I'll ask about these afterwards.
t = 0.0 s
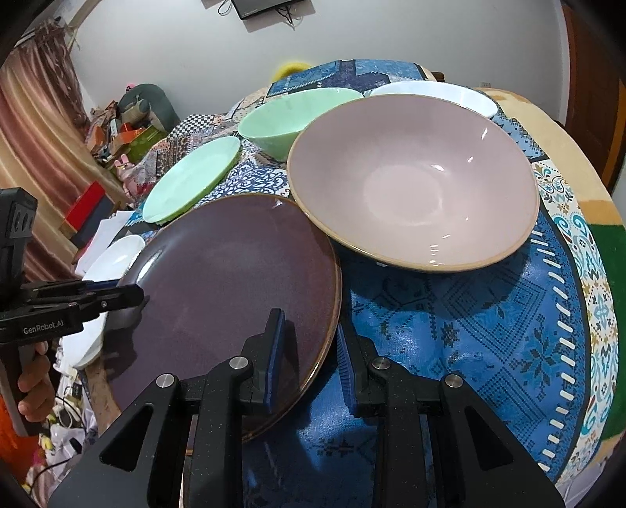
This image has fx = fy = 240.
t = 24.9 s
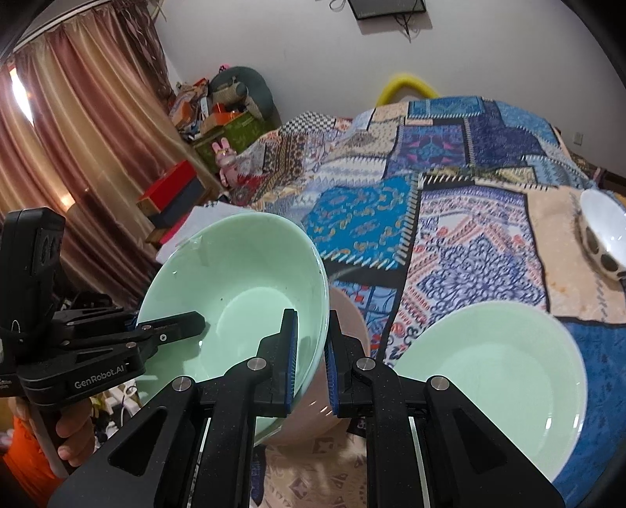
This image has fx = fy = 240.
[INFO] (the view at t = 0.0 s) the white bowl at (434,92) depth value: 9 inches
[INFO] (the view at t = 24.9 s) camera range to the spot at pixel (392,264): 11 inches
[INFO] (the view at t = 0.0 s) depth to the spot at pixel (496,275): 4 inches
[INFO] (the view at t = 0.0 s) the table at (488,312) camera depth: 4 inches
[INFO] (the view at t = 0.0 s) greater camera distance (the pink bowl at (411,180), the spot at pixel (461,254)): the pink bowl at (411,180)
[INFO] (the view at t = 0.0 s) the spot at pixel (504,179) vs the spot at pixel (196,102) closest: the spot at pixel (504,179)
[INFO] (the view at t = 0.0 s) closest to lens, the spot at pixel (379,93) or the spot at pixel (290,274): the spot at pixel (290,274)
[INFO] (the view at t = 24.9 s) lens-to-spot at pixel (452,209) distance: 11 inches
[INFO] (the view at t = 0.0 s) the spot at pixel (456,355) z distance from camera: 4 inches
